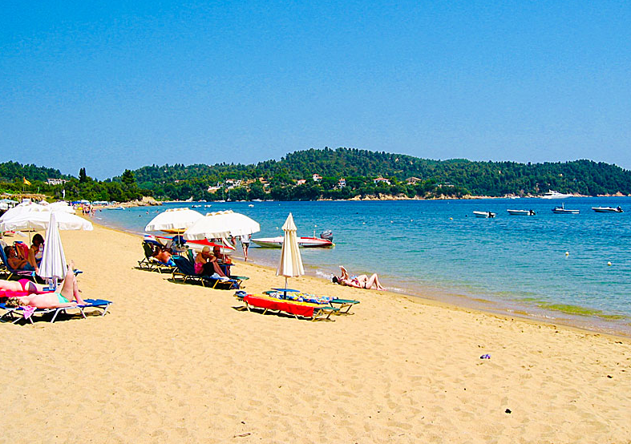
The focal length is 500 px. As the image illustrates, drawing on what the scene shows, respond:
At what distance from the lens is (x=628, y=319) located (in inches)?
457

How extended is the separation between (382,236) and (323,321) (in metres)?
27.3

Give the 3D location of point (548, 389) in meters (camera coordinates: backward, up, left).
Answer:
(-5.97, -2.01, -2.79)

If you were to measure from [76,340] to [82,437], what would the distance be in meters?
3.26

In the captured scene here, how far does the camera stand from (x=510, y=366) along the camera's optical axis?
269 inches

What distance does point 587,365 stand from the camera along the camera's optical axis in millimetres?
7145

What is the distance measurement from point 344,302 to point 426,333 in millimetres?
1944

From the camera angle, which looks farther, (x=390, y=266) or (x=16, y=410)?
(x=390, y=266)

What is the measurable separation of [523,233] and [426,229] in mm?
8299

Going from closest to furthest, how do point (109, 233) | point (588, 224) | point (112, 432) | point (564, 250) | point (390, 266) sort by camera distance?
1. point (112, 432)
2. point (390, 266)
3. point (564, 250)
4. point (109, 233)
5. point (588, 224)

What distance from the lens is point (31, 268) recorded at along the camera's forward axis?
40.8 ft

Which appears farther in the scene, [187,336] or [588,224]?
[588,224]

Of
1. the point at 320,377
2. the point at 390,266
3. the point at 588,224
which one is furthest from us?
the point at 588,224

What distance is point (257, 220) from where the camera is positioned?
6366cm

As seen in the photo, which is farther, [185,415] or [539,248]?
[539,248]

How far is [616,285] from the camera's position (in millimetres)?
16090

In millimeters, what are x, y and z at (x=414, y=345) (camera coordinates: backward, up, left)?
(-7778, -1937, -1554)

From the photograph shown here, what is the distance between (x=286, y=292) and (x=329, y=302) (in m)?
1.21

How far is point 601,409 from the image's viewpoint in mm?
5429

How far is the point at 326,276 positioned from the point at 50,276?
9.85 metres

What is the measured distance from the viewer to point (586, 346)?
27.7 ft

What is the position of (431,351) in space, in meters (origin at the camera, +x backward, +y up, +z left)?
(-7.48, -1.95, -1.75)

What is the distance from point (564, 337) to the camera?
9.10 m
